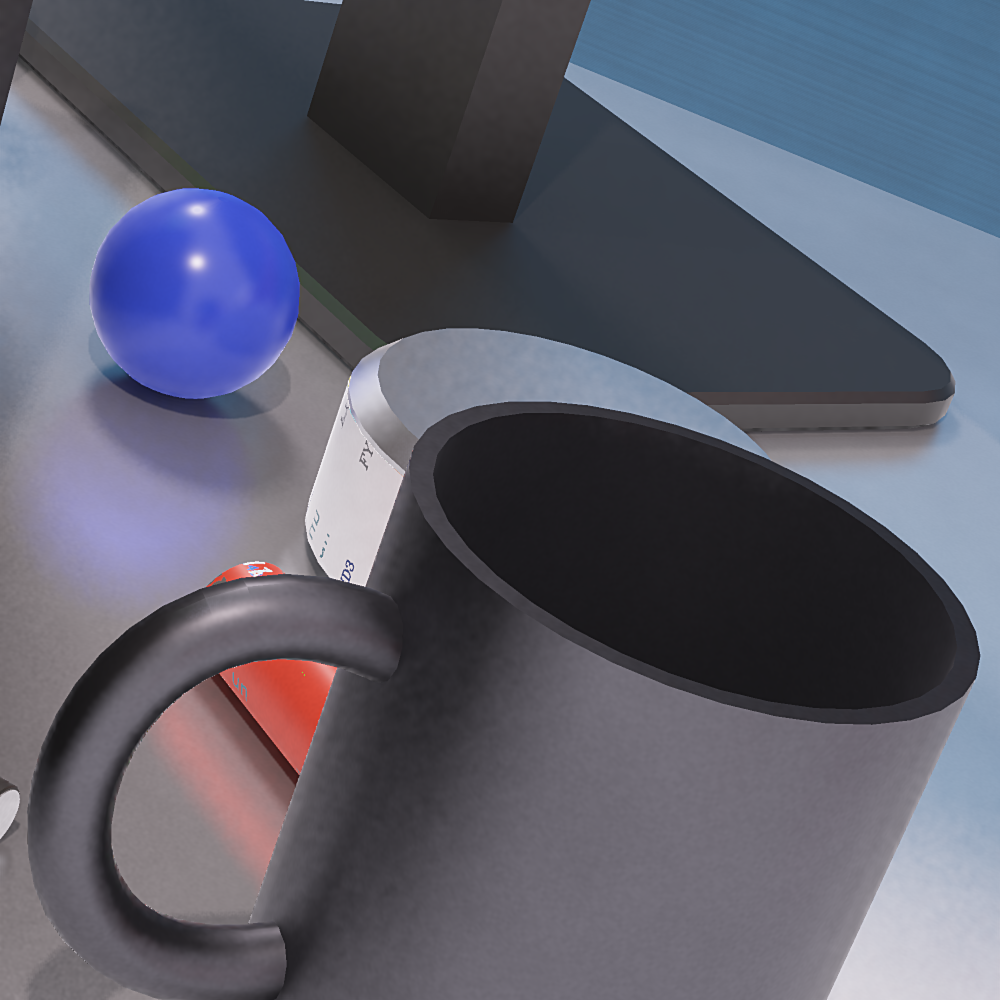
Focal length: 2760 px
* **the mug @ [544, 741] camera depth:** 31 centimetres.
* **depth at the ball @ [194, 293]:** 51 centimetres.
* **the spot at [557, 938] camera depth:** 32 centimetres.
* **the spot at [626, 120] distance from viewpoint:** 79 centimetres.
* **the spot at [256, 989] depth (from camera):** 34 centimetres.
